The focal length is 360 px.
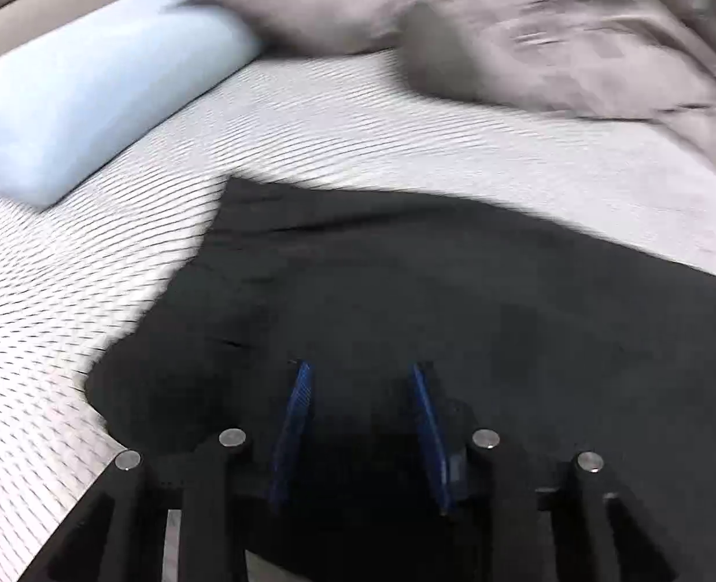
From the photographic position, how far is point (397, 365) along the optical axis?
13.7 cm

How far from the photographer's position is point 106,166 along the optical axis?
312 mm

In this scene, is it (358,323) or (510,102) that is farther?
(510,102)

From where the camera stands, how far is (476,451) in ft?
0.244

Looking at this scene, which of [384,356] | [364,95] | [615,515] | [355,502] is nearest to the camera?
[615,515]

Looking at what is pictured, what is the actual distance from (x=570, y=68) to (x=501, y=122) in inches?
8.21

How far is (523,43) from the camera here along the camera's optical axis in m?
0.404

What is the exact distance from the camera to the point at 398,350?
142mm

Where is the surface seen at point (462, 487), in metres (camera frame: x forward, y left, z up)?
(0.069, -0.023, -0.044)

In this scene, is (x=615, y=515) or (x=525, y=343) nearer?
(x=615, y=515)

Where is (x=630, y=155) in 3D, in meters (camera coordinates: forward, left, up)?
(0.357, -0.368, 0.181)

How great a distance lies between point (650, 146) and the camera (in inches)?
15.27

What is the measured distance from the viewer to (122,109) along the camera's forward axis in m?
0.316

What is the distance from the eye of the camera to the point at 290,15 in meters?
0.431

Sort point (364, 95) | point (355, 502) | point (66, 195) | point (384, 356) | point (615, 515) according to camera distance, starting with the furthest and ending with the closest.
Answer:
point (364, 95) > point (66, 195) > point (384, 356) > point (355, 502) > point (615, 515)

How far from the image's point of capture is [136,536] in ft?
0.158

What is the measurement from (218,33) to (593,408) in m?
0.602

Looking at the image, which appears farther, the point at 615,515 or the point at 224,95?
the point at 224,95

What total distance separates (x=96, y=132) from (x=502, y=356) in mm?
434

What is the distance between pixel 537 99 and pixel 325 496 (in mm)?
513

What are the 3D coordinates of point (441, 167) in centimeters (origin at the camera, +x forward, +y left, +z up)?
(29.3, -7.2, 10.7)

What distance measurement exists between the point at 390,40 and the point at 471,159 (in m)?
0.314

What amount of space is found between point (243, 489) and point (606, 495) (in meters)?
0.079
